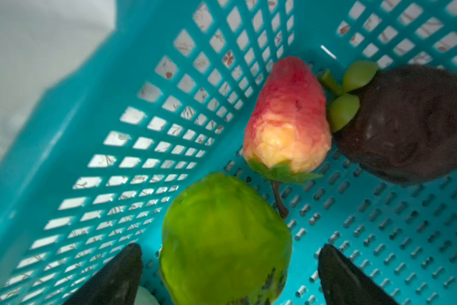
### In image coordinates where x increases rightward, what sign, negative or positive, does the horizontal displacement from the green fruit at x=219, y=216 to the dark round fruit at x=406, y=126 have?
1. negative
2. positive
2

### Starting at the middle of the photo, does the path to the dark round fruit at x=406, y=126 head away from or towards the right border?
1. towards
2. away from
1

